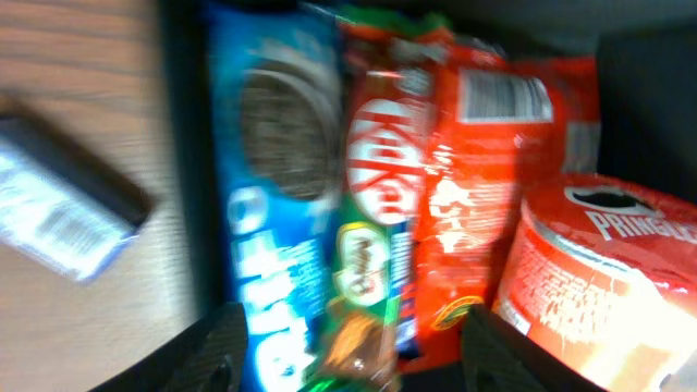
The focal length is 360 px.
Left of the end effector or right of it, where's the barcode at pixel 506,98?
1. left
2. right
2.
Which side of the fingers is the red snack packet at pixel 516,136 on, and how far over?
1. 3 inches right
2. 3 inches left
1.
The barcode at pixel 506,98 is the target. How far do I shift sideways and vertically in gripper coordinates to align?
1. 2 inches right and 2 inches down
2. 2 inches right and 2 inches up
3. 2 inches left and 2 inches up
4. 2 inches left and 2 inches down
2.
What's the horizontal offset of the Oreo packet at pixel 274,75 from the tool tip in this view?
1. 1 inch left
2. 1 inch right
1.
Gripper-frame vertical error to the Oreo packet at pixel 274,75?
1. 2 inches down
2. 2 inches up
2.
